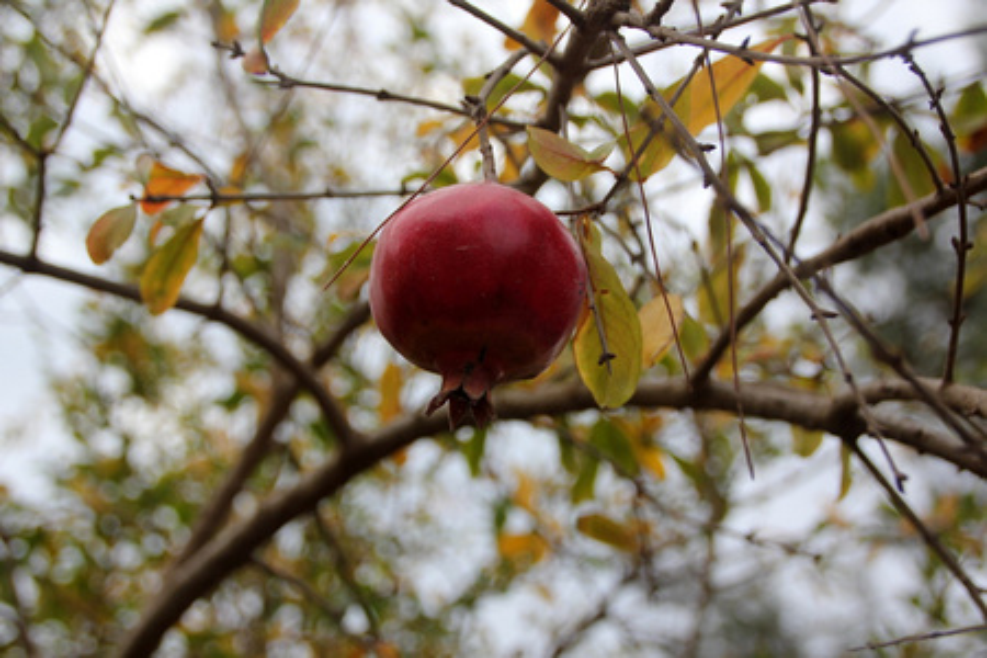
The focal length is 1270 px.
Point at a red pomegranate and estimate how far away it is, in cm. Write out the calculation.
Position in the image: (477, 290)
Endpoints: (477, 183), (477, 422)
Size in the image = 422 − 183 = 239 px
Real size ≈ 7.7 cm
Depth = focal length × real size ÷ size in the image = 1270 × 7.7 ÷ 239 = 40.9 cm
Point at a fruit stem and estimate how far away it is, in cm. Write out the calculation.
Position in the image: (483, 137)
Endpoints: (474, 97), (492, 180)
Size in the image = √((492 − 474)² + (180 − 97)²) = 85 px
Real size ≈ 3.1 cm
Depth = focal length × real size ÷ size in the image = 1270 × 3.1 ÷ 85 = 46.3 cm
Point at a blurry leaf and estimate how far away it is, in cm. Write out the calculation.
Position in the image: (613, 325)
Endpoints: (586, 218), (615, 406)
Size in the image = √((615 − 586)² + (406 − 218)²) = 190 px
Real size ≈ 7.2 cm
Depth = focal length × real size ÷ size in the image = 1270 × 7.2 ÷ 190 = 48.1 cm
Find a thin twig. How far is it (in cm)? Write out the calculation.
Position in the image: (959, 220)
Endpoints: (911, 58), (950, 378)
Size in the image = √((950 − 911)² + (378 − 58)²) = 322 px
Real size ≈ 12.3 cm
Depth = focal length × real size ÷ size in the image = 1270 × 12.3 ÷ 322 = 48.5 cm
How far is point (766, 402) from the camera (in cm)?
64.4
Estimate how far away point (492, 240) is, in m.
0.40
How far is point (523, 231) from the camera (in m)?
0.41
